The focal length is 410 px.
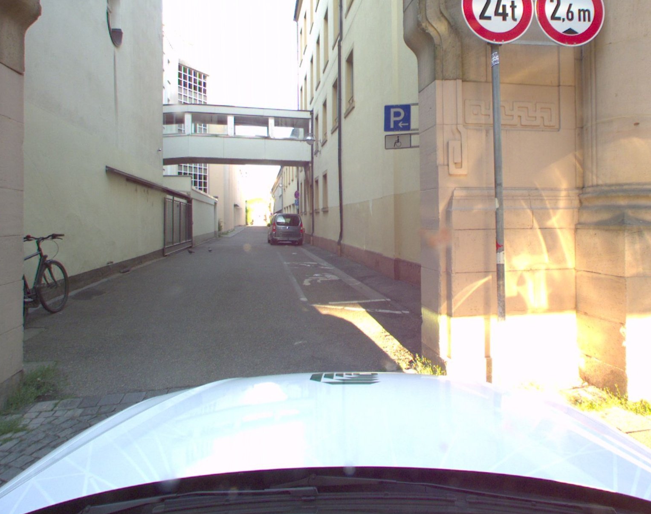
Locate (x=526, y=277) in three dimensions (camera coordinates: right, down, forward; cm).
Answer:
(174, 17, 354)

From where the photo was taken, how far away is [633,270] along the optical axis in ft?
10.2

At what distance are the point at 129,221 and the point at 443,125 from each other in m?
9.19

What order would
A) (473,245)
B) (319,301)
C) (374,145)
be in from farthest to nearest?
(374,145), (319,301), (473,245)

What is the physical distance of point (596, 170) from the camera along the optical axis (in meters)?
3.40

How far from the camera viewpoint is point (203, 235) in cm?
2444

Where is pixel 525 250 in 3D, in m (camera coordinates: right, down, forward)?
(1.74, -0.06, 3.52)

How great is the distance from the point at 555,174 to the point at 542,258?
2.51 feet

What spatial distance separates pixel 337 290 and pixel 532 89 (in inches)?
189

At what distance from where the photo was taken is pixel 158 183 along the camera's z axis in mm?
13421

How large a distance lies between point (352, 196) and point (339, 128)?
2.83m

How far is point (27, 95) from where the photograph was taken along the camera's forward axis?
3321 millimetres

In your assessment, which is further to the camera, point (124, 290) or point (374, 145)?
point (374, 145)

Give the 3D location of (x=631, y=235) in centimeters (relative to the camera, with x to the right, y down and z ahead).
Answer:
(236, -17, 310)

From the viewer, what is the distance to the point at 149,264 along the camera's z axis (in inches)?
461

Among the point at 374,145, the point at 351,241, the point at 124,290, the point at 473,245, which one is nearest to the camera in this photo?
the point at 473,245

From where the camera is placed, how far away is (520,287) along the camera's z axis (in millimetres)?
3544

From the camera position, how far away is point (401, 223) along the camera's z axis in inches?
327

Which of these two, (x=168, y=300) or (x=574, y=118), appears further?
(x=168, y=300)

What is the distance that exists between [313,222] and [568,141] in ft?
61.0

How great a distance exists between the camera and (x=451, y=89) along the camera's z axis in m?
3.43

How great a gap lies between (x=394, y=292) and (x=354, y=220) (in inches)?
229
